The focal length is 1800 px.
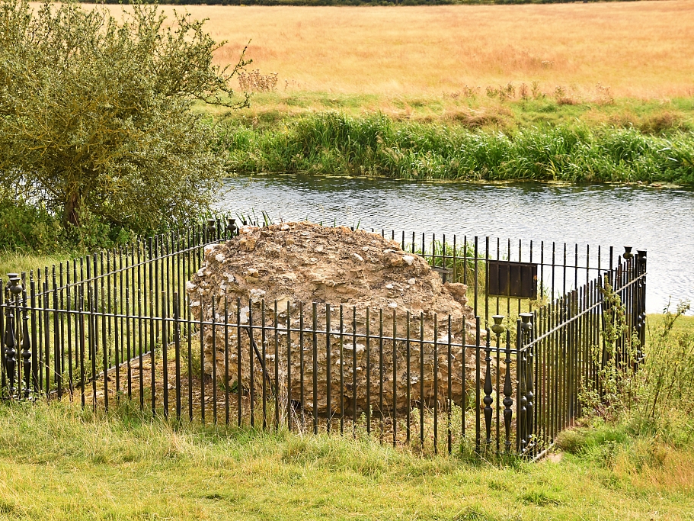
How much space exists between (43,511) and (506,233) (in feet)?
92.2

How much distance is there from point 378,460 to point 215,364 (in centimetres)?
322

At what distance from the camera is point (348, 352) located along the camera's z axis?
1526cm

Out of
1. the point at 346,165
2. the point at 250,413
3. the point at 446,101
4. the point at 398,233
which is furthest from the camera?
the point at 446,101

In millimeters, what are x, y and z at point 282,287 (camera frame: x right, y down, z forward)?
(-583, 240, 16218)

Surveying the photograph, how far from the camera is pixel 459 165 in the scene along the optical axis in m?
54.6

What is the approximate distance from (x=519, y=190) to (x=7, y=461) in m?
38.0

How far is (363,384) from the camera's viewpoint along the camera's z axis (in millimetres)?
15477

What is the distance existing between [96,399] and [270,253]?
8.84ft

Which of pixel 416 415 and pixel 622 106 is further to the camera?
pixel 622 106

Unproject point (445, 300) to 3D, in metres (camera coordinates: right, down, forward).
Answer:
(0.90, 0.37, 16.55)

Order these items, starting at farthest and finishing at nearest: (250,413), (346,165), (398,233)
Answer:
(346,165) > (398,233) > (250,413)

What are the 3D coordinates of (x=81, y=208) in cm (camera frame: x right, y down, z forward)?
(-442, -86, 2999)

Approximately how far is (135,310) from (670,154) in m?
32.1

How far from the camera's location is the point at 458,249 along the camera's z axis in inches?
1246

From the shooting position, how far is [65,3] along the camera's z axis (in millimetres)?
32209

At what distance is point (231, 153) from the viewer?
57618 millimetres

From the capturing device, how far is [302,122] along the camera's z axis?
192 ft

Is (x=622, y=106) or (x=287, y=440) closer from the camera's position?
(x=287, y=440)

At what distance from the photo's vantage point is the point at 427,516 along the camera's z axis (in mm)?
10759

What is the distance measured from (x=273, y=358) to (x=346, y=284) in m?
1.34

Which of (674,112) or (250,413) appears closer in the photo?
(250,413)

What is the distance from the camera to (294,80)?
77.3 m
